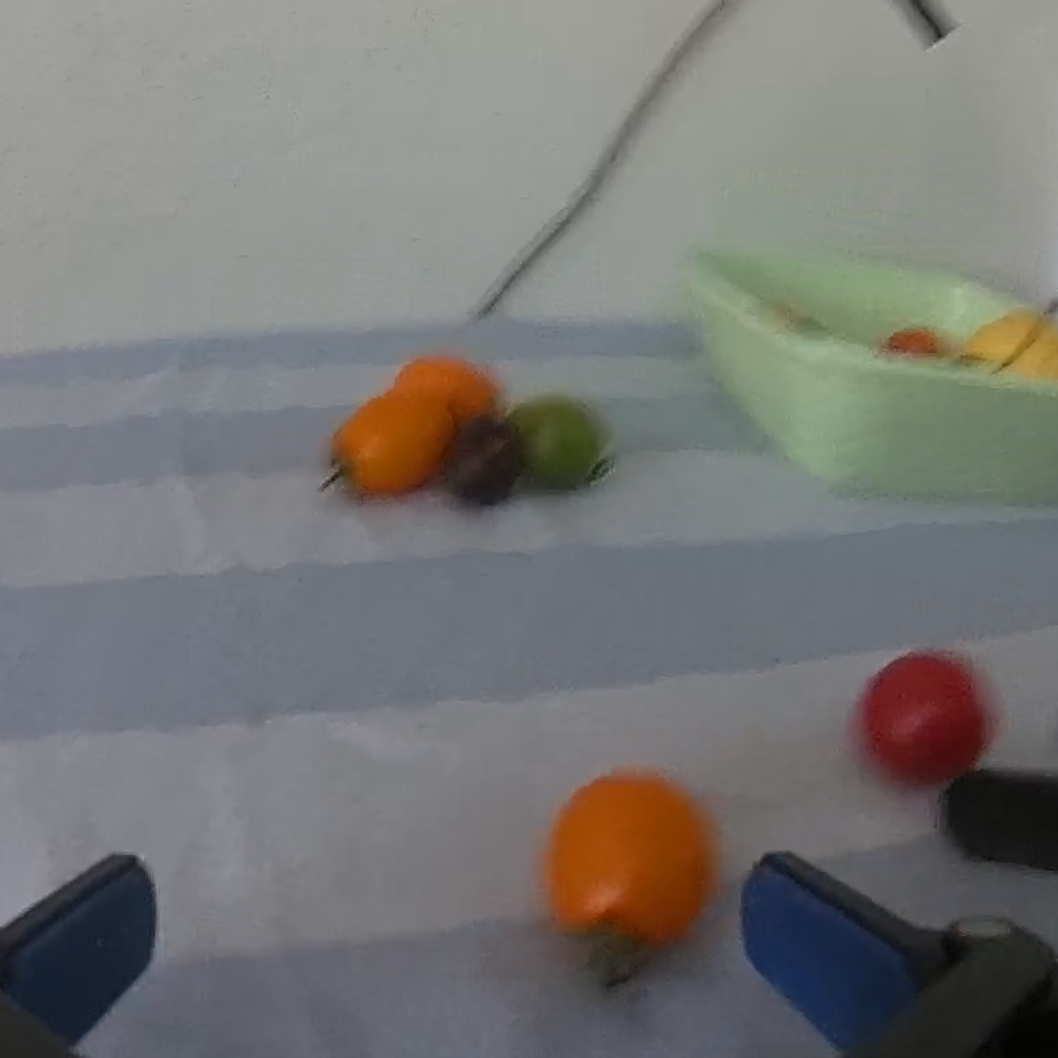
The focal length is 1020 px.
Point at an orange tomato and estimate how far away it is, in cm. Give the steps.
Position in the image: (629, 861)
Edges: (550, 919), (704, 814)
Span in pixels = √((704 - 550)² + (919 - 814)²) = 186 px
Actual span ≈ 3.0 cm
Distance = focal length · actual span / span in pixels = 1020 · 3.0 / 186 = 16.5 cm
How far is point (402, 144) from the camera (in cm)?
44.1
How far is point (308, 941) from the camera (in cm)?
16.7
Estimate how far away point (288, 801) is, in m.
0.194
